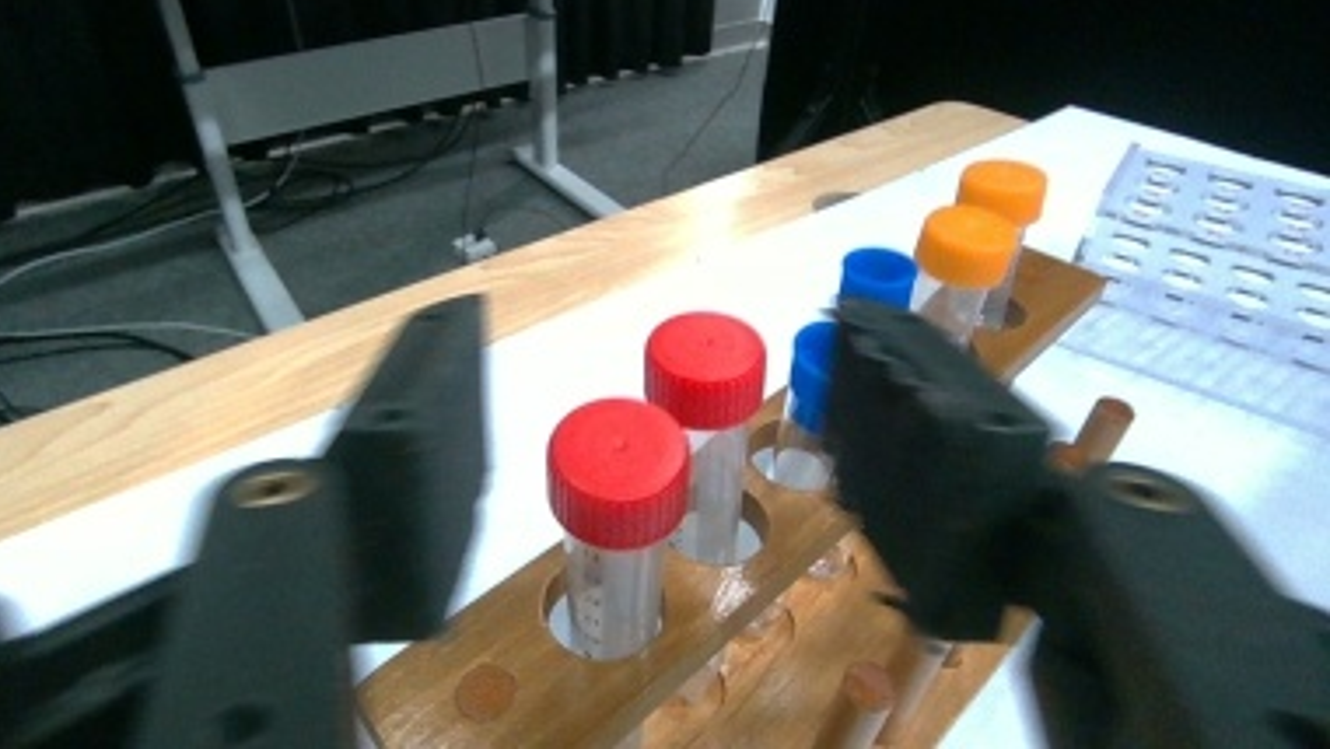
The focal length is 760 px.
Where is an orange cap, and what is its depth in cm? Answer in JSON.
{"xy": [967, 239], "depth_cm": 17.4}
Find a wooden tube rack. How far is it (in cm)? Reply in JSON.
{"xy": [488, 687], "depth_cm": 12.9}
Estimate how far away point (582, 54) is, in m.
2.357
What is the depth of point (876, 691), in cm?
14.1
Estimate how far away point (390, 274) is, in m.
1.570
